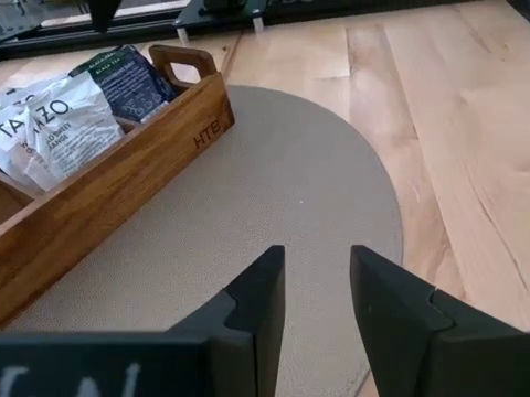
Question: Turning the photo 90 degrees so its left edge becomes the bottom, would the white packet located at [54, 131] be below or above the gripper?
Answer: below

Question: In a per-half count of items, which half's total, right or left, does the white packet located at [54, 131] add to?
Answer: left

